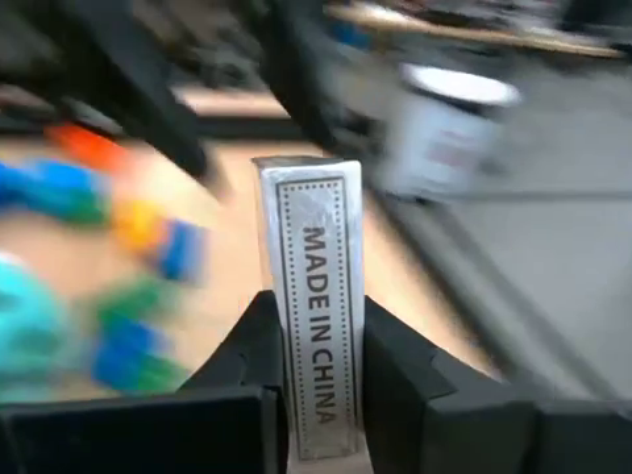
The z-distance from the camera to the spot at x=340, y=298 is 8.1 cm.
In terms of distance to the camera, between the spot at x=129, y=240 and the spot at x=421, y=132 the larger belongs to the spot at x=421, y=132.
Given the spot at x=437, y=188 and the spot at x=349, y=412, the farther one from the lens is the spot at x=437, y=188.
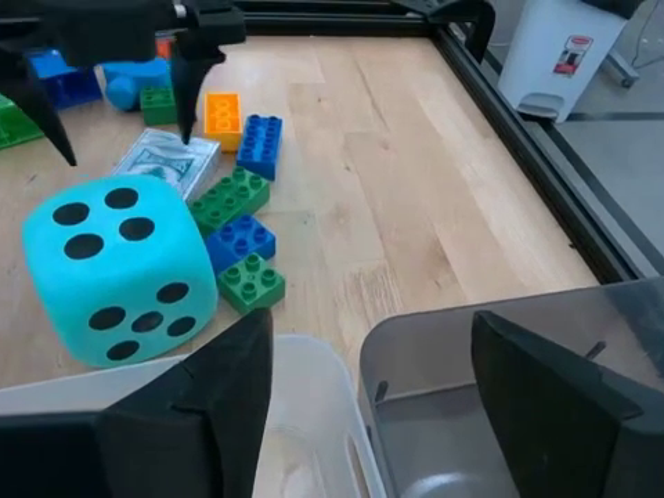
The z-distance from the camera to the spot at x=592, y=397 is 6.4 cm.
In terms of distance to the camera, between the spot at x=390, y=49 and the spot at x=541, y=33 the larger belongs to the spot at x=541, y=33.
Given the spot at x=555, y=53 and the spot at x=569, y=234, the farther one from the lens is the spot at x=555, y=53.
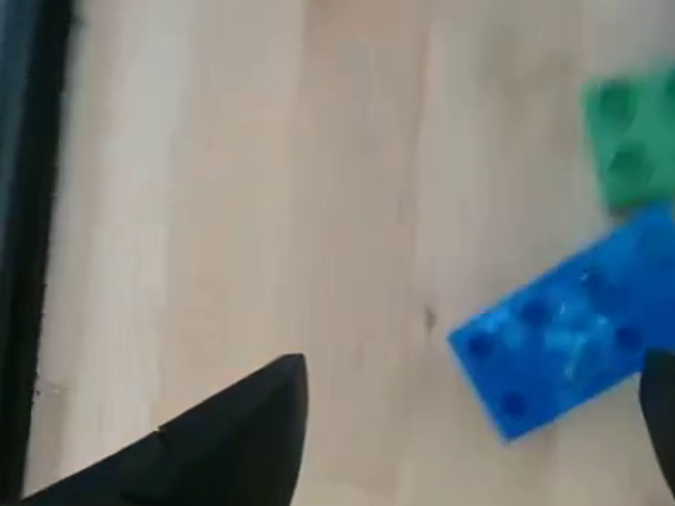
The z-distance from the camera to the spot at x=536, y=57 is 17.5 cm.
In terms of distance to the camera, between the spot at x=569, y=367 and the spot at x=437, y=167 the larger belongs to the spot at x=437, y=167.
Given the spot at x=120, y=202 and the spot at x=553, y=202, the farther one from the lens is the spot at x=120, y=202.
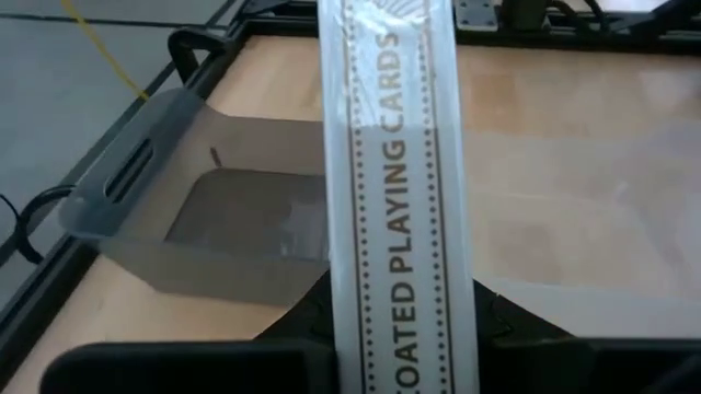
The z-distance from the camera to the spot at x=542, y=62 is 43.3 cm.
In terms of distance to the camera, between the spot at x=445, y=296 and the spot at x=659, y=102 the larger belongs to the spot at x=659, y=102.
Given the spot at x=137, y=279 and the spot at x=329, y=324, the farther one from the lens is the spot at x=137, y=279.
